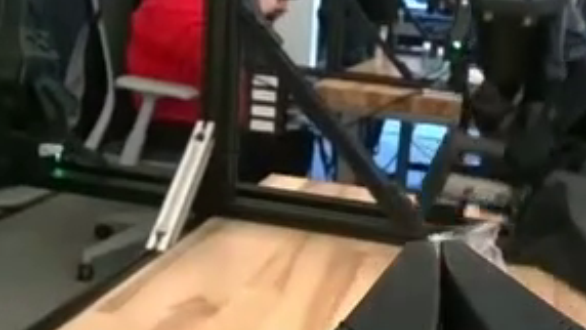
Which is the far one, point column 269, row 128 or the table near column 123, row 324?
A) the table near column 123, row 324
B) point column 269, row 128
B)
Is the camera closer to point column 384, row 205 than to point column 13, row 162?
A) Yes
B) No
A)
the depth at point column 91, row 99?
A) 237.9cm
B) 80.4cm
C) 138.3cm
A)
